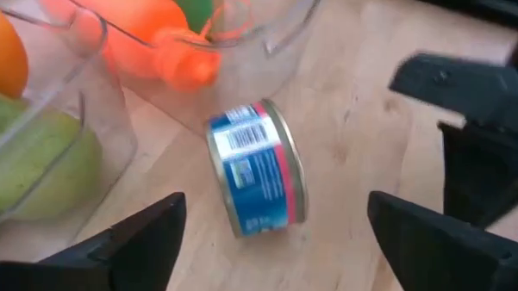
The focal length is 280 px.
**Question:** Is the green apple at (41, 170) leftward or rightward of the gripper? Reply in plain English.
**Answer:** From the hand's current position, the green apple at (41, 170) is to the left.

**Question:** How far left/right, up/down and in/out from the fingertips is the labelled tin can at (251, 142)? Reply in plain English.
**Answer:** To touch the labelled tin can at (251, 142), the robot must shift its gripper 11 mm left, 7 mm up and 53 mm forward.

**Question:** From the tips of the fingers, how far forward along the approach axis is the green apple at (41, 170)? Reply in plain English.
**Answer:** The remaining forward travel before the fingers are even with the green apple at (41, 170) is 54 mm.

